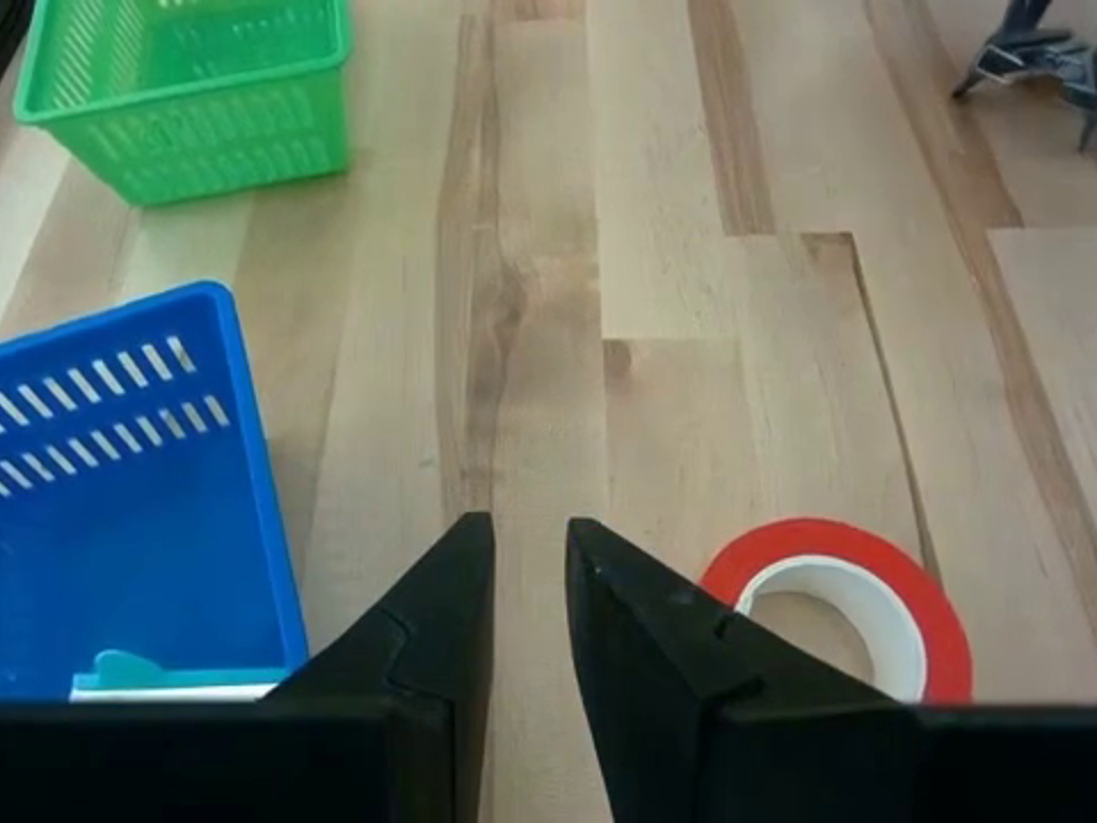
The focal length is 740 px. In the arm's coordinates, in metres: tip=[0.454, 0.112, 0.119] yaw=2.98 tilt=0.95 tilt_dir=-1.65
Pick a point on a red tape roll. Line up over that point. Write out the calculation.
Red tape roll: at (846, 618)
Going straight down, the gripper lands at: (549, 709)
Offset right in the picture ≈ 0.081 m
Offset up in the picture ≈ 0.020 m
Picture right, in the arm's axes = (cos(yaw), sin(yaw)) = (cos(2.98), sin(2.98)) = (-0.987, 0.161)
Picture up, in the arm's axes = (-sin(yaw), cos(yaw)) = (-0.161, -0.987)
Move = offset right × picture right + offset up × picture up = 0.081 × (-0.987, 0.161) + 0.020 × (-0.161, -0.987) = (-0.083, -0.007) m
Target = tip + move = (0.454, 0.112) + (-0.083, -0.007) = (0.371, 0.105) m
Length of the move = √((-0.083)² + (-0.007)²) = 0.083 m
Already lined up (within 0.02 m)? 0.083 ≥ 0.02, so no
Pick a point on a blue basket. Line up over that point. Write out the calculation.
Blue basket: at (44, 538)
Going straight down, the gripper lands at: (549, 709)
Offset right in the picture ≈ -0.150 m
Offset up in the picture ≈ 0.051 m
Picture right, in the arm's axes = (cos(yaw), sin(yaw)) = (cos(2.98), sin(2.98)) = (-0.987, 0.161)
Picture up, in the arm's axes = (-sin(yaw), cos(yaw)) = (-0.161, -0.987)
Move = offset right × picture right + offset up × picture up = -0.150 × (-0.987, 0.161) + 0.051 × (-0.161, -0.987) = (0.140, -0.074) m
Target = tip + move = (0.454, 0.112) + (0.140, -0.074) = (0.594, 0.038) m
Length of the move = √(0.140² + (-0.074)²) = 0.158 m
Already lined up (within 0.02 m)? 0.158 ≥ 0.02, so no
